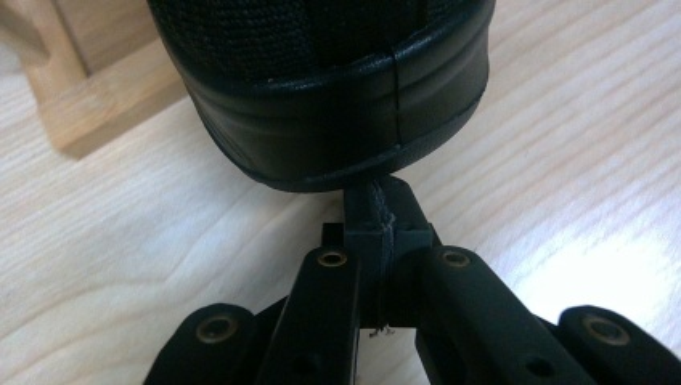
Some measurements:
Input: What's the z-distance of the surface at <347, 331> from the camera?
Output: 5.5 cm, roughly.
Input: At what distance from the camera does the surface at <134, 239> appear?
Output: The depth is 12.1 cm.
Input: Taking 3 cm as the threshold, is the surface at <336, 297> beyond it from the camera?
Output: yes
